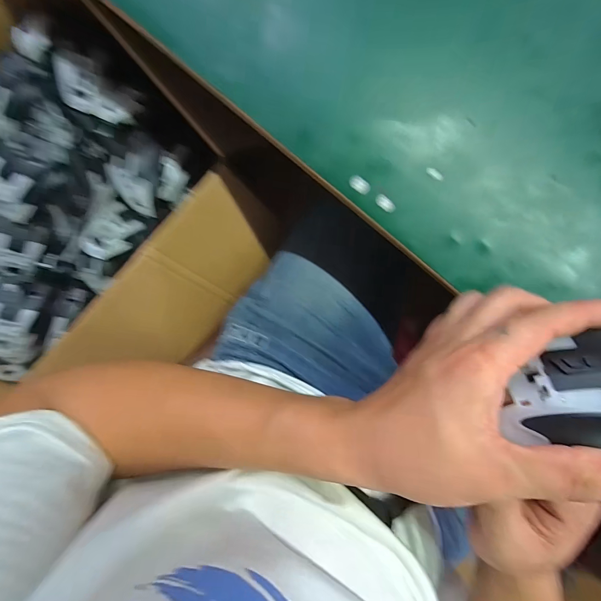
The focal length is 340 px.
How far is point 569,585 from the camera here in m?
0.728

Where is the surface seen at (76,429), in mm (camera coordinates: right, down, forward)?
(-142, 82, 215)

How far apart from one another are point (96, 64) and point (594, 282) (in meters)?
0.608

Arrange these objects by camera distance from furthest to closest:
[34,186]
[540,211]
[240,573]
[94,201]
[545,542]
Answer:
[94,201] > [34,186] > [540,211] > [545,542] > [240,573]

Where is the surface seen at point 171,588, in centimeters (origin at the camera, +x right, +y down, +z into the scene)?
(-6.1, 13.6, 16.0)

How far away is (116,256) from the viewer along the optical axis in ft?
1.616

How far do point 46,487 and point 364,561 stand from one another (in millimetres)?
222

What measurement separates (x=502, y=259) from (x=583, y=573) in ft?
2.844

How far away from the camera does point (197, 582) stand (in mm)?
168

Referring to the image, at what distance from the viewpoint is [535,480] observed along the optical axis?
16.2 cm

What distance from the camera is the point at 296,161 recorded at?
28.4cm

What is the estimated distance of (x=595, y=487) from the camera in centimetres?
15.4

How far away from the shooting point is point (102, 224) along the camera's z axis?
0.481 metres

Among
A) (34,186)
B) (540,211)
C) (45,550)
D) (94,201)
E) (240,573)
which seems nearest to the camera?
(45,550)

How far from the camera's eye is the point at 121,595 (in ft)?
0.488

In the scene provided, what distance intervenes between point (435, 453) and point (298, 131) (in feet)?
0.841

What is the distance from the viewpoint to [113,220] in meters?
0.483

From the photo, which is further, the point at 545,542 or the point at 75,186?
the point at 75,186

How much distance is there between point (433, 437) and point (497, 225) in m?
0.187

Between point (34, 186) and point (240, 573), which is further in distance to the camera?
point (34, 186)

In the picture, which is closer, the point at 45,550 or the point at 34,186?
the point at 45,550

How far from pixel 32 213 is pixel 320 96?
0.399m

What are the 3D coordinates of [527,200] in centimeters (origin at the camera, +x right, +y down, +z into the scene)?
(17.9, -7.9, 26.6)
